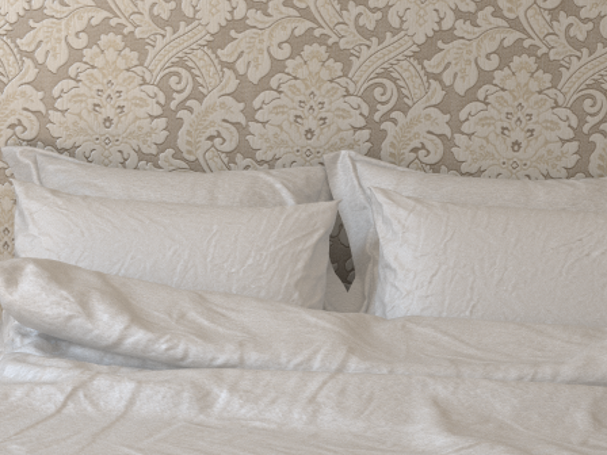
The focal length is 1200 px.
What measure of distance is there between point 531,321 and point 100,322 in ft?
2.17

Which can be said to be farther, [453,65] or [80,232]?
[453,65]

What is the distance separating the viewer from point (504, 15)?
2159 millimetres

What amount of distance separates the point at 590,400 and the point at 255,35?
911 millimetres

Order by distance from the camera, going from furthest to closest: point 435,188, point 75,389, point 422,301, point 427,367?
point 435,188 → point 422,301 → point 427,367 → point 75,389

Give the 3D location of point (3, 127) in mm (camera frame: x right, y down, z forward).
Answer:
(-557, -185, 2176)

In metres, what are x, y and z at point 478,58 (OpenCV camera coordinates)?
(0.31, -0.30, 2.17)

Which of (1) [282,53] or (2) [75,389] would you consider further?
(1) [282,53]

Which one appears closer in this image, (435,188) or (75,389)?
(75,389)

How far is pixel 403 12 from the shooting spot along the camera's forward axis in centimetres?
215

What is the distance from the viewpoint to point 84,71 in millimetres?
2161

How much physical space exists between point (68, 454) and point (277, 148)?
0.93 metres

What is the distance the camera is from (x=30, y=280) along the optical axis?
1678mm

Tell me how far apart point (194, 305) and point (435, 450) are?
1.44 ft

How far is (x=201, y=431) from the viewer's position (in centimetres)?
150

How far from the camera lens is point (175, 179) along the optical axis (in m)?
2.06

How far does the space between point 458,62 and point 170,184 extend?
0.57 m

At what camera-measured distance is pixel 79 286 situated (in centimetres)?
170

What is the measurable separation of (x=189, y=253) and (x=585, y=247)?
62cm

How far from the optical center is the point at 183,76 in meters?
2.17

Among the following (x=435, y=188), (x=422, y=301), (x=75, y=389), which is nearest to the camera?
(x=75, y=389)

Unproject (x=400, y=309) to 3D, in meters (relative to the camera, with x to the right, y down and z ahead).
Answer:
(0.15, 0.13, 1.89)

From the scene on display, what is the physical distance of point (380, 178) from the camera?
2.11m
